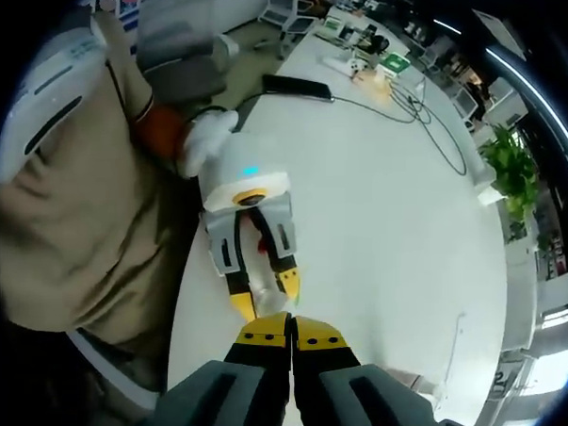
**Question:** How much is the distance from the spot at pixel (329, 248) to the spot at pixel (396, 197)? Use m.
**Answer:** 0.196 m

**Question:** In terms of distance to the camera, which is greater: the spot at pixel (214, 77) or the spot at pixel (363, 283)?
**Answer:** the spot at pixel (214, 77)

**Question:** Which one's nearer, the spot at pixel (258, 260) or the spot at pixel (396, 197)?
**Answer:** the spot at pixel (258, 260)

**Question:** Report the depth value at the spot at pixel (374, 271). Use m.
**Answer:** 0.287 m

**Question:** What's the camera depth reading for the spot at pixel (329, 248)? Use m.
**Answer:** 0.283 m

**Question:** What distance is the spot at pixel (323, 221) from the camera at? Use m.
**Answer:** 0.297 m

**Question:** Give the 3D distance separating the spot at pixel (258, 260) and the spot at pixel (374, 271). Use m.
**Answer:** 0.183 m

